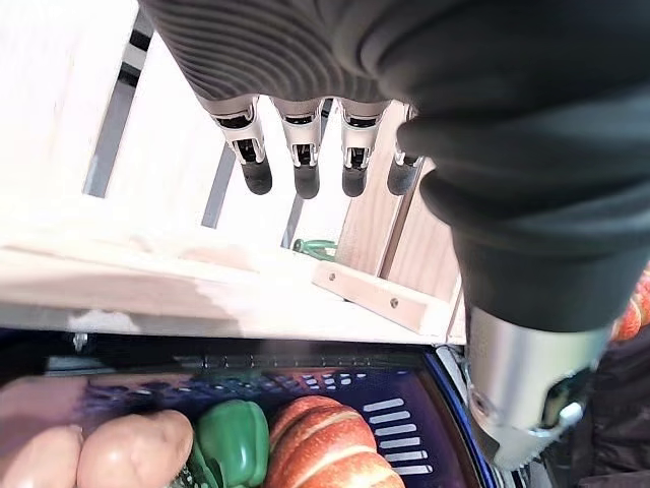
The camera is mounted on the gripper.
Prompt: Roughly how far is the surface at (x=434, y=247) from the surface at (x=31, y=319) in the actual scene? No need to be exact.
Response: 232 mm.

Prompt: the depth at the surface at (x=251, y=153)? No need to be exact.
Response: 144 mm.

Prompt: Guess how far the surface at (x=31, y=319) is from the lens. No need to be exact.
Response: 87 mm.

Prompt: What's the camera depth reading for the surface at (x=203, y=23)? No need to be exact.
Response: 64 mm.

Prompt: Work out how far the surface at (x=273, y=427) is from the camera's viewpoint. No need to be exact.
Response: 327 mm.

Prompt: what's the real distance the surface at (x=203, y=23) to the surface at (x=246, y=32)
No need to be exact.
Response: 8 mm.

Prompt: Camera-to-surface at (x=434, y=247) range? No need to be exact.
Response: 250 mm.

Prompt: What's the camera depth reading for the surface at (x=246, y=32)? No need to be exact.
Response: 65 mm.

